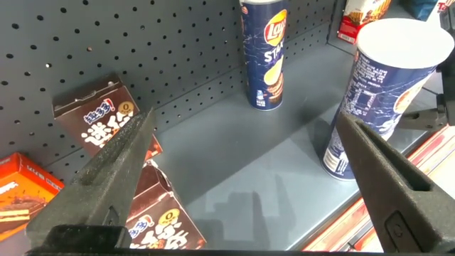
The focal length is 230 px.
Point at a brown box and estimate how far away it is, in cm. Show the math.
Location: (94, 110)
Edge pixels: (69, 132), (121, 81)
Span in the image = sqrt((121 - 69)^2 + (132 - 81)^2) = 73 px
True span: about 9.3 cm
Distance from the camera = focal length * true span / span in the image = 230 * 9.3 / 73 = 29.3 cm
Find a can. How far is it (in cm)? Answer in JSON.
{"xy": [264, 13], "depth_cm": 30.7}
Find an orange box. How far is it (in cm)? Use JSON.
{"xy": [30, 187], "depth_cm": 32.0}
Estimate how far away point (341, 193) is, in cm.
33.0
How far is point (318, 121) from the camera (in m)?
0.419
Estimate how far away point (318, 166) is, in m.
0.362
